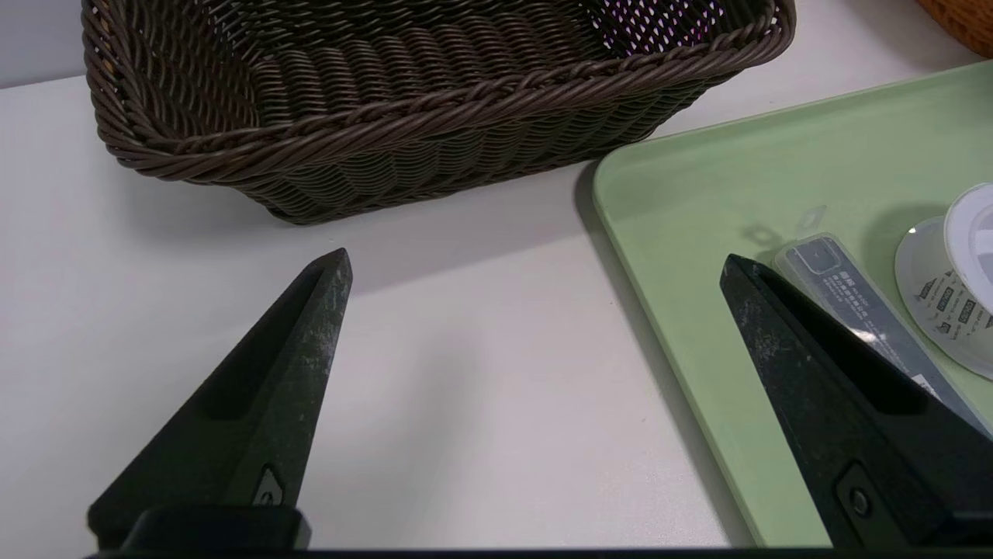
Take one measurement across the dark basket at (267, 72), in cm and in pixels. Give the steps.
True size ≈ 25.6 cm
Edge pixels: (95, 111), (676, 111)
Size in pixels = 676 - 95 = 581 px
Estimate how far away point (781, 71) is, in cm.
35.3
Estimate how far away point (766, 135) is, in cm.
32.0
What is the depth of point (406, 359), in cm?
24.9
